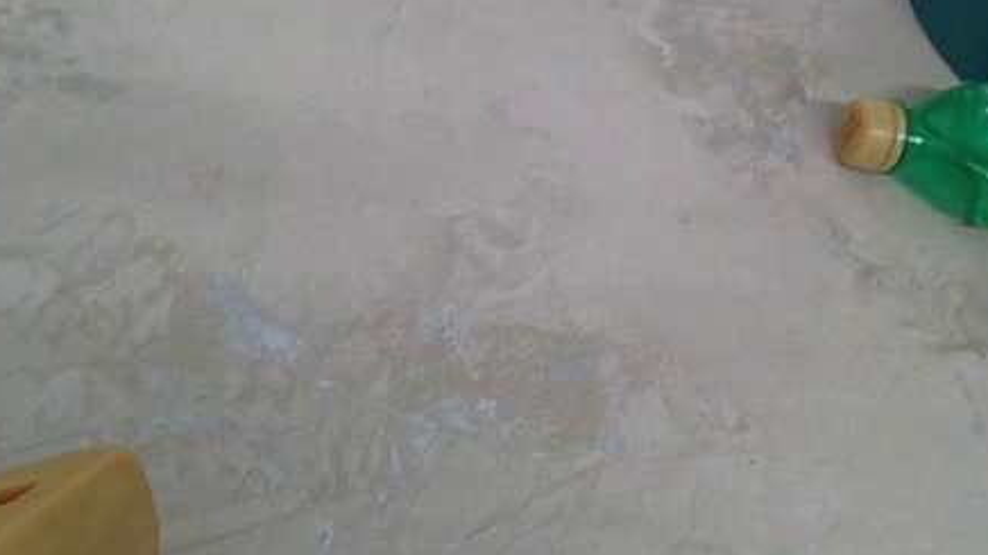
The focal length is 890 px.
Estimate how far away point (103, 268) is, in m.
0.247
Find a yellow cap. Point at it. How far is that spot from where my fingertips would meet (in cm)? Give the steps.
Where the fingertips would meet: at (585, 479), depth: about 9.4 cm
Yellow cap: at (871, 134), depth: about 36.6 cm
Forward = object depth - fingertip depth = 36.6 - 9.4 = 27.2 cm
Right of the fingertips: about 12.1 cm
Down from the fingertips: about -4.4 cm
Total distance = sqrt(forward^2 + right^2 + down^2) = sqrt(27.2^2 + 12.1^2 + (-4.4)^2) = 30.1 cm
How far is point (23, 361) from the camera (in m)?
0.226
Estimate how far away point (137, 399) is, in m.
0.230
